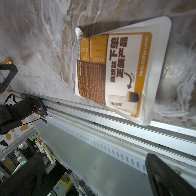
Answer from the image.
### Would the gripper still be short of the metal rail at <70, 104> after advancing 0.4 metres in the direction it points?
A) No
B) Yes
A)

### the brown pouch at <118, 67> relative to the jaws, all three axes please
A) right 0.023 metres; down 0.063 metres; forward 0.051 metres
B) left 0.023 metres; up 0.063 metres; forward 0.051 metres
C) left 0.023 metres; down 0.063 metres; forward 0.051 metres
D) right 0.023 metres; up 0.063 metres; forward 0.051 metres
D)

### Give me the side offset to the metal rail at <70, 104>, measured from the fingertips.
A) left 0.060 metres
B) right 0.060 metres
A)

